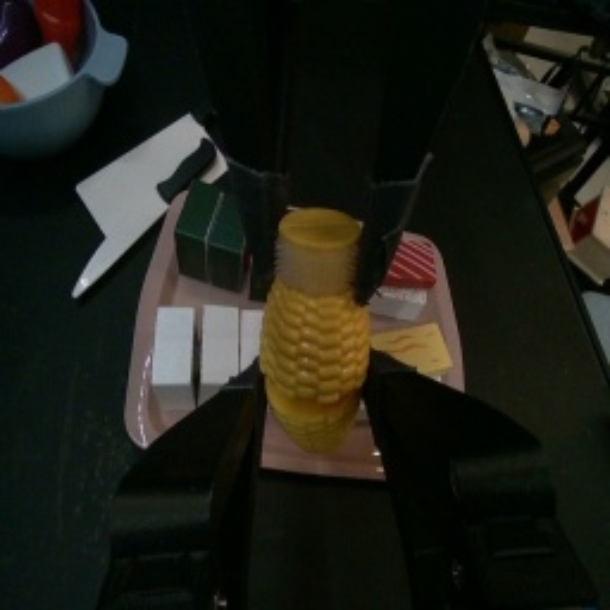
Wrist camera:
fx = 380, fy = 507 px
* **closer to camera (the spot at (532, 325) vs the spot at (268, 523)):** spot at (268, 523)
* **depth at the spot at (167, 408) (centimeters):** 18
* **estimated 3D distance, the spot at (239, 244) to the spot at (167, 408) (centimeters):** 7
